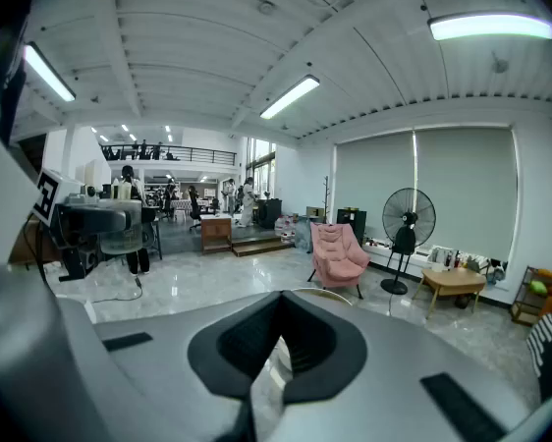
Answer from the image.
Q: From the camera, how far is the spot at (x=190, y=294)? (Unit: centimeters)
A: 166.3 centimeters
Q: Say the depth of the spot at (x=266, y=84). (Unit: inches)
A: 64.6 inches
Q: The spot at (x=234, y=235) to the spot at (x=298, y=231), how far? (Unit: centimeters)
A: 159.9 centimeters
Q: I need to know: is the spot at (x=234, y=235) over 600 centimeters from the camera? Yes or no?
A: no
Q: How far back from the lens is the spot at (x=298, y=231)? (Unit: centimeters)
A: 356.1 centimeters
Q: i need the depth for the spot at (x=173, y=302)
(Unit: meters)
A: 1.455 meters
